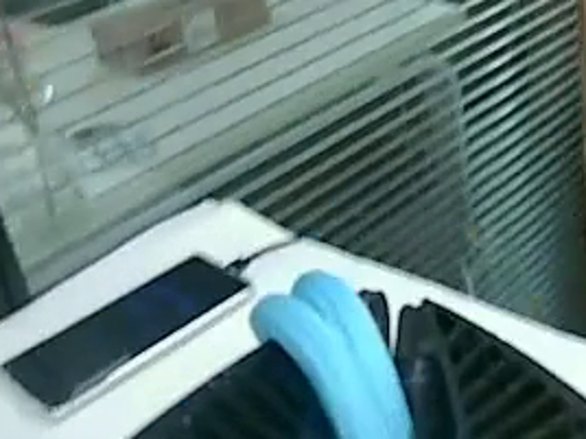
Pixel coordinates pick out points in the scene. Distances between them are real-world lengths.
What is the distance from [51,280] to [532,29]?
61.2 cm

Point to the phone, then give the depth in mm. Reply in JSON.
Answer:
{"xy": [132, 330], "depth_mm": 672}

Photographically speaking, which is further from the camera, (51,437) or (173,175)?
(173,175)

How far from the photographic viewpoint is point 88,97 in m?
0.782

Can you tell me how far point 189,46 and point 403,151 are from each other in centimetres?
28.8

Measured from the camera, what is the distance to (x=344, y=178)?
3.196 feet

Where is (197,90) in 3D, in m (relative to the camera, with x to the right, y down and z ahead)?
(-0.080, -0.109, 0.845)

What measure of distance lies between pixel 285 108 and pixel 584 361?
406 mm

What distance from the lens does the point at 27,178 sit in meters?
0.765

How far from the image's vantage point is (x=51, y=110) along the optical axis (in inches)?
30.17

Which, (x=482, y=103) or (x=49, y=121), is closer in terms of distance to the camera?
(x=49, y=121)

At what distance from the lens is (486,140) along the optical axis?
110.5 cm

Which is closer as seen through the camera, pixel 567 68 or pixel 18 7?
pixel 18 7

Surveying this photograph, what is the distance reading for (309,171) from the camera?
3.096 feet

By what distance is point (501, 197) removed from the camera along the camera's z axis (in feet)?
3.771

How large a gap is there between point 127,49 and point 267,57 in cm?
14.0

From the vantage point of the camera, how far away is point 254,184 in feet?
2.959

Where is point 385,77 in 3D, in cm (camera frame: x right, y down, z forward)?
(9.2, -14.2, 97.9)
